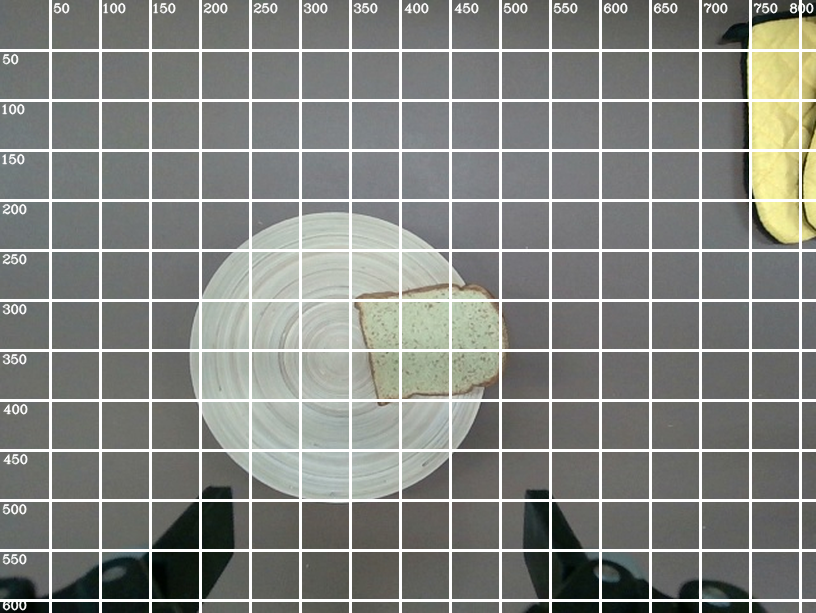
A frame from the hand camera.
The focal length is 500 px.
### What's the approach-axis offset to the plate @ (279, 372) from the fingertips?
Around 35.7 cm forward.

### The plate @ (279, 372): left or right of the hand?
Should be left.

